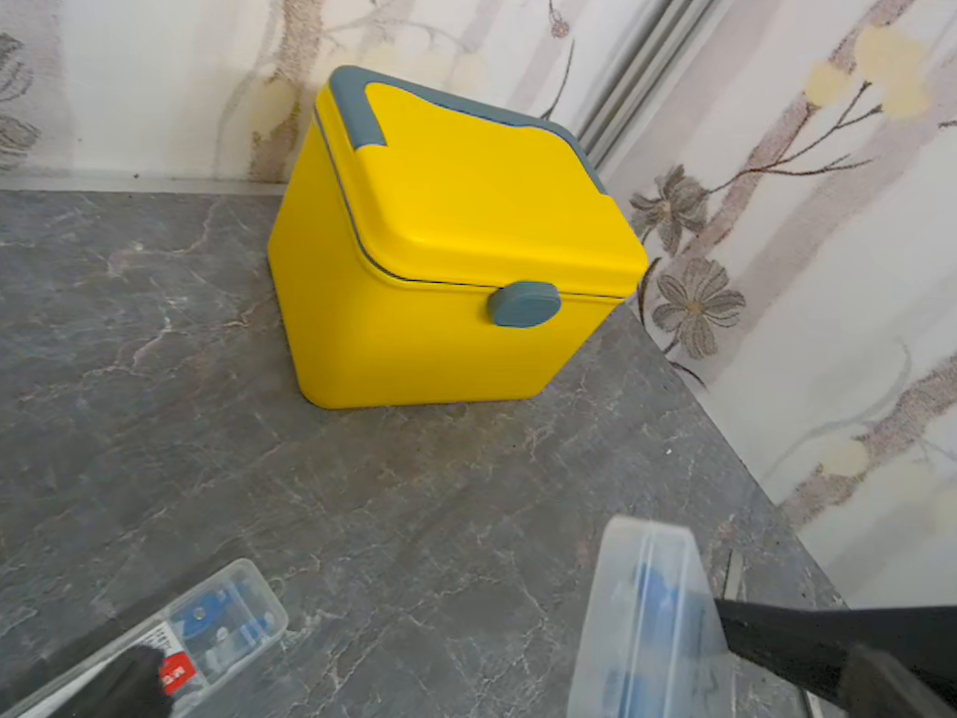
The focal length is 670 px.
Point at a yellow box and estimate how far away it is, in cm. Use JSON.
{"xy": [458, 251], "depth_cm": 35.7}
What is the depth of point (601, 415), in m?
0.570
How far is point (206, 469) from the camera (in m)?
0.360
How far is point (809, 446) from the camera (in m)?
0.659
